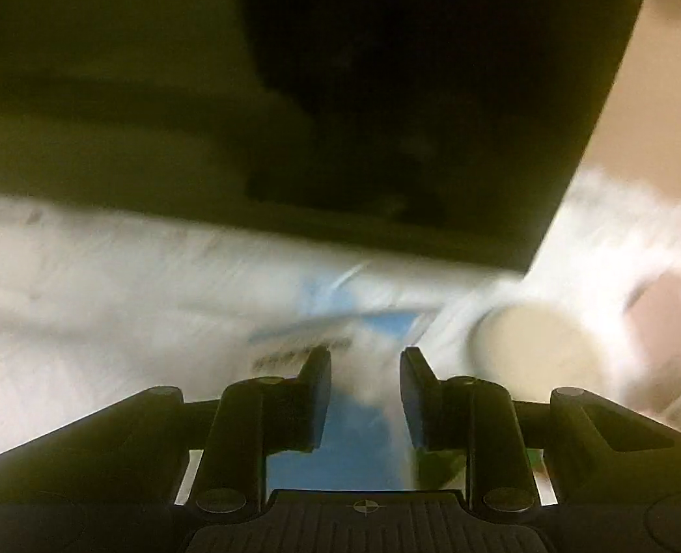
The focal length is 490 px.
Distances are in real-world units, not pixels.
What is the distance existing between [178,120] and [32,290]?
10.9 cm

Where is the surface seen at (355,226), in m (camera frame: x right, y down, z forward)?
(0.007, -0.026, 0.246)

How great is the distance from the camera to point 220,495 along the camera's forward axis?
6.6 centimetres

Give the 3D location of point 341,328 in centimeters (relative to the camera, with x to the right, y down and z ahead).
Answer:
(0.0, 2.9, 27.3)

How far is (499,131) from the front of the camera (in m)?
0.216

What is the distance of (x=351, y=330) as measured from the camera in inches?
10.82

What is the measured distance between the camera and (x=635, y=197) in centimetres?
33.6

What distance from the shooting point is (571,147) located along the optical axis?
0.730 feet

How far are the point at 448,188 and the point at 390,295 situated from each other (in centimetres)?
8.9

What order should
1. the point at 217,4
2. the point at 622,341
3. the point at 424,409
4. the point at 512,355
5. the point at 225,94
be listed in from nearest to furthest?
1. the point at 424,409
2. the point at 217,4
3. the point at 225,94
4. the point at 512,355
5. the point at 622,341

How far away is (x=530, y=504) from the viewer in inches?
2.40

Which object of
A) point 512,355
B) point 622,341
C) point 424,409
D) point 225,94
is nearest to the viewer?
point 424,409

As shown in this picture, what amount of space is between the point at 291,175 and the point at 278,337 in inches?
3.18

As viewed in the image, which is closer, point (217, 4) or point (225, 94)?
point (217, 4)

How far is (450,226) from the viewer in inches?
9.85

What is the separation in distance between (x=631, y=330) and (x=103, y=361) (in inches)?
15.49

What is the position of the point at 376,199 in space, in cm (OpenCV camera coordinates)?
(1.8, -3.8, 23.6)

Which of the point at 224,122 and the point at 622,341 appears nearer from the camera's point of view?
the point at 224,122

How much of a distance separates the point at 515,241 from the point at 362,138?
10.8cm

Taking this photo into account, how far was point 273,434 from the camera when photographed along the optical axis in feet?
0.303

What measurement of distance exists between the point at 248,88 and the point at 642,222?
0.340 meters

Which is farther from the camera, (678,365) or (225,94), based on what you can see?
(678,365)

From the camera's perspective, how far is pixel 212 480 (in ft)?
0.225
